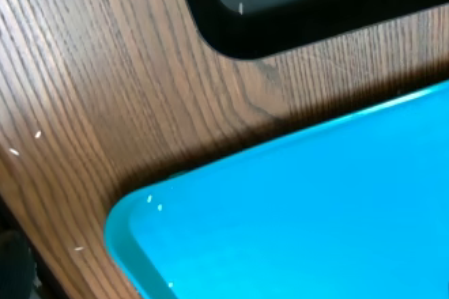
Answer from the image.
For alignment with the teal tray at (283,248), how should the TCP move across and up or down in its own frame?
Right: 30 millimetres; down: 173 millimetres
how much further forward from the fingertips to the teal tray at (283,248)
178 millimetres
